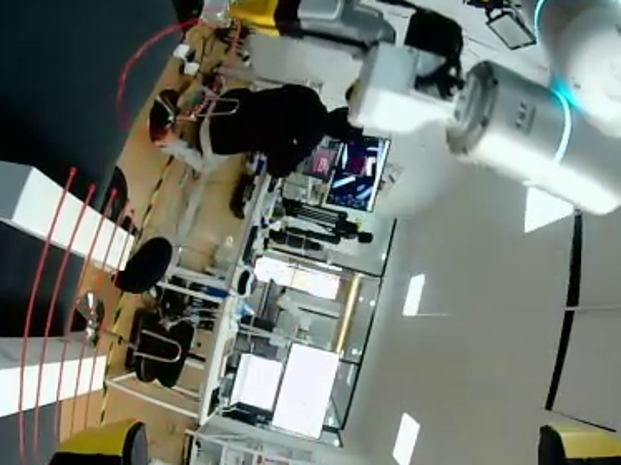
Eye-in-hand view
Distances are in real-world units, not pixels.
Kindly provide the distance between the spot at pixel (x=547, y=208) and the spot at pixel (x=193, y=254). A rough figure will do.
About 3.1 meters.
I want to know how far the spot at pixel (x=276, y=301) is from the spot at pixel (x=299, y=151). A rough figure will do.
Just about 2.0 meters.
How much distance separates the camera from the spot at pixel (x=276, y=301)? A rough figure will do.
Roughly 3.5 meters.
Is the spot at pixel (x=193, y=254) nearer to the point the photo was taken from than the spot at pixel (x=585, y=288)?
No
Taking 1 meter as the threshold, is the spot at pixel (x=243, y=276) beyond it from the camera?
Yes
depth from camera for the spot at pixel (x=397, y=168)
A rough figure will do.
Maybe 4.6 meters.
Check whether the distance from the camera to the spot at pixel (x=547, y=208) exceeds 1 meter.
Yes
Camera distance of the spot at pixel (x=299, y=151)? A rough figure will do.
Close to 1.9 meters.
